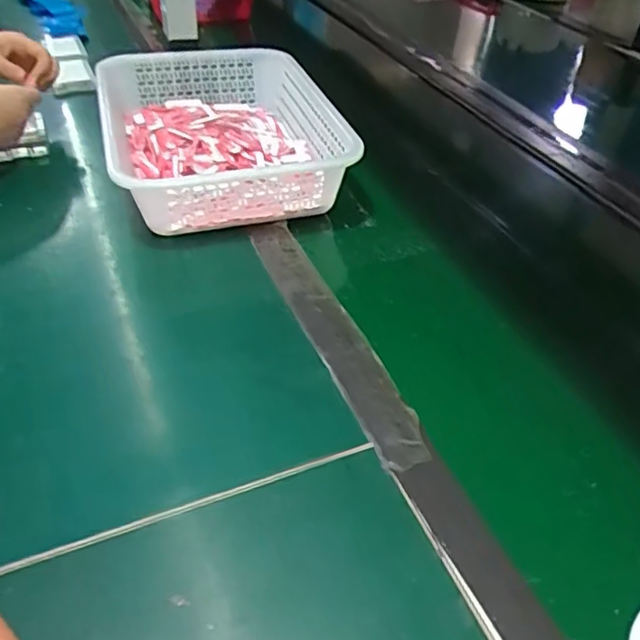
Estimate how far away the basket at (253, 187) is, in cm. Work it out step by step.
Opposite edges: (103, 145), (364, 145)
Real size ≈ 32.2 cm
Size in the image = 364 - 103 = 261 px
Focal length ≈ 600 px
Depth = focal length · real size / size in the image = 600 · 32.2 / 261 = 74.0 cm
